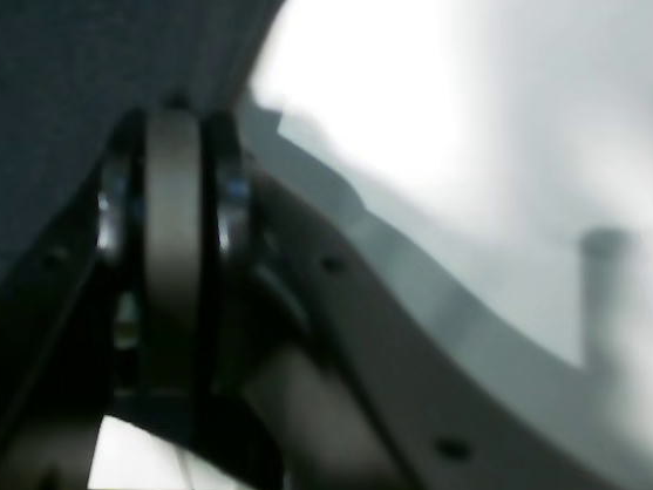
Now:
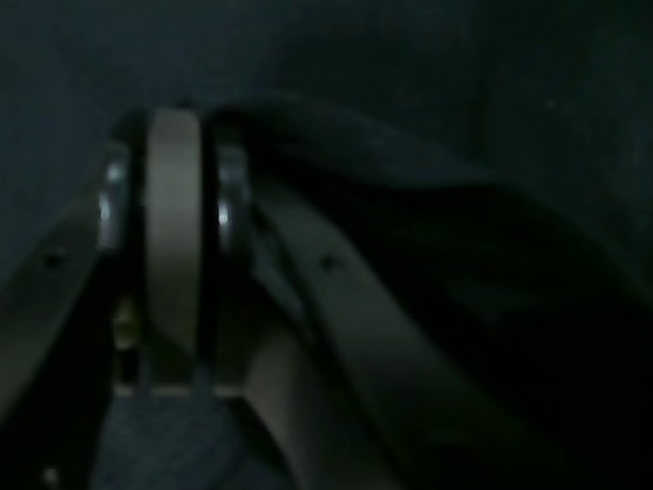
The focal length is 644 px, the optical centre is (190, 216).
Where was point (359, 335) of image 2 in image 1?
on the gripper
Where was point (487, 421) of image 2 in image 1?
on the gripper
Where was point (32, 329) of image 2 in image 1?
on the gripper
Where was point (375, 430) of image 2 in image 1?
on the gripper
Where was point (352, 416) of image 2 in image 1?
on the gripper
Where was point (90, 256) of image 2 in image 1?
on the gripper
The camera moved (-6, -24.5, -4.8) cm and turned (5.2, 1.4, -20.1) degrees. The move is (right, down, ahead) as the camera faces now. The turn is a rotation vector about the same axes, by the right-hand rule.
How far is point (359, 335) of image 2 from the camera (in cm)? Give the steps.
In image 1: it moves with the camera, so can't triangulate
Depth by eye ≈ 7.1 cm
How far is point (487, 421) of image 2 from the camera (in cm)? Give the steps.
In image 1: it moves with the camera, so can't triangulate
Depth by eye ≈ 6.1 cm
